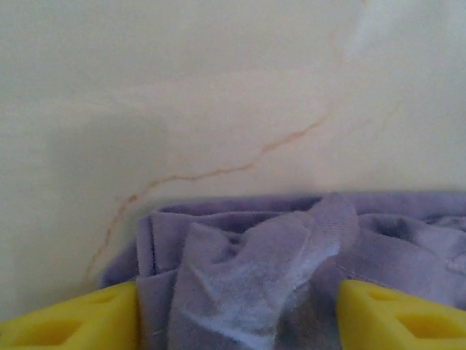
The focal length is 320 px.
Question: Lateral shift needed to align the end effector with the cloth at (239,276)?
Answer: Something like 0.1 centimeters to the left.

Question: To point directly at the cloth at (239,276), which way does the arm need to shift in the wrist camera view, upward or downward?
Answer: Up, as the camera sees it.

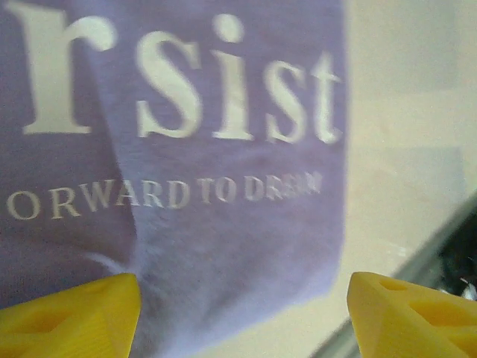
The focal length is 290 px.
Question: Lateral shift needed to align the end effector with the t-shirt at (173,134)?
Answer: Something like 2.6 centimeters to the left.

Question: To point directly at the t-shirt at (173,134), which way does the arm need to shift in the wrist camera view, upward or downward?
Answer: Up, as the camera sees it.

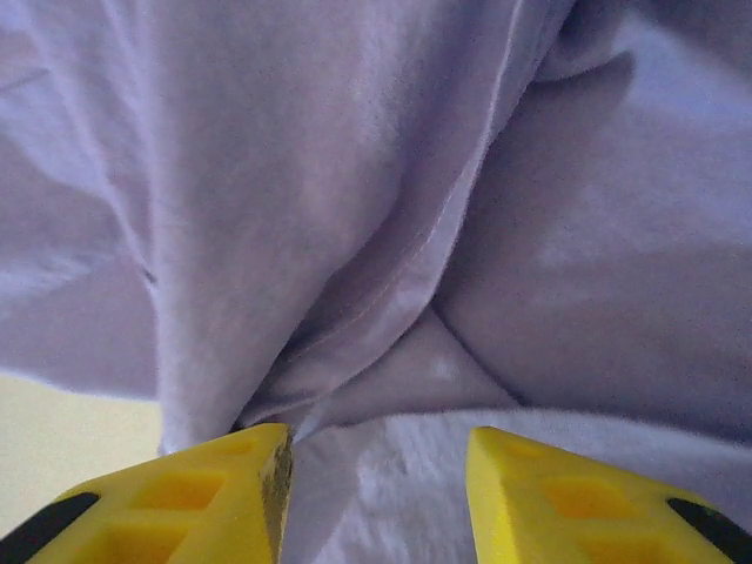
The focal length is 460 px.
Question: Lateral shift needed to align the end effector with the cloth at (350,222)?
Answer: Something like 0.7 centimeters to the left.

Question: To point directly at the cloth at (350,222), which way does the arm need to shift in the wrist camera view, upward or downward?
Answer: Up, as the camera sees it.

